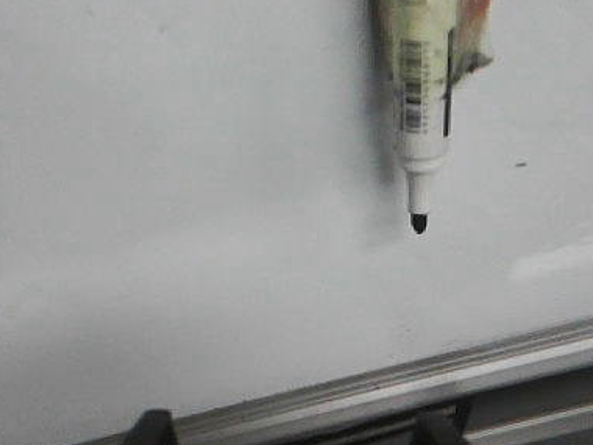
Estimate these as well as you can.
(1) I need to know if the black-tipped marker at (x=431, y=46) is closer than 9.8 cm to the camera. Write 1 for yes and 0 for no.
Solution: 0
(2) Quick one: depth of the whiteboard at (x=75, y=139)?
Solution: ~20.8 cm
(3) Is the spot at (x=220, y=230) nearer than 50 cm to the camera or not? Write 1 for yes and 0 for no.
Solution: 1
(4) The spot at (x=345, y=395) is how far from the camera?
Solution: ~27.7 cm
(5) What is the distance between the whiteboard at (x=75, y=139) and the black-tipped marker at (x=431, y=46), measured point to point?
Solution: ~9.6 cm
(6) The spot at (x=269, y=369) from the spot at (x=361, y=245), distance?
Solution: ~5.9 cm
